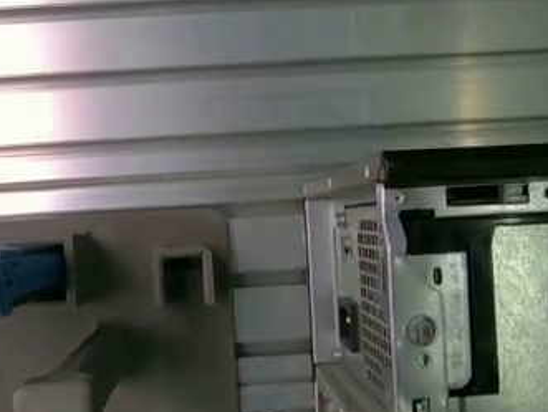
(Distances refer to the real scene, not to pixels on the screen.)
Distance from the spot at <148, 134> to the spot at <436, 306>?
About 21.2 centimeters.
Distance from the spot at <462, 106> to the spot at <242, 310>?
About 17.2 centimeters.
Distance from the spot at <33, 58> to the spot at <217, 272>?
About 16.0 centimeters.
